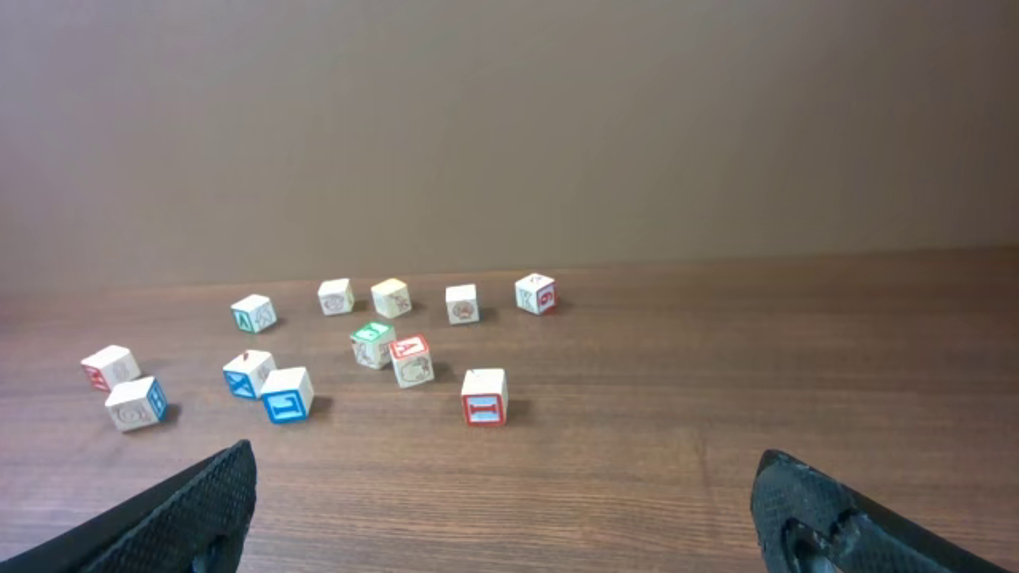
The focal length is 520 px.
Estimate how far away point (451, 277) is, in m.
0.634
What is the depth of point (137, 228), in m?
0.679
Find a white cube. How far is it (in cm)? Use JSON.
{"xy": [112, 366], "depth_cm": 47.5}
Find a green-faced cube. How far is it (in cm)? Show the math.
Position in the image: (373, 336)
Edges: (367, 365), (376, 321)
Apparent size = sqrt((376 - 367)**2 + (365 - 321)**2) = 45 px
Actual size ~ 4.0 cm
Depth = focal length * actual size / apparent size = 520 * 4.0 / 45 = 46.2 cm
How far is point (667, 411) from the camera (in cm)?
37.7
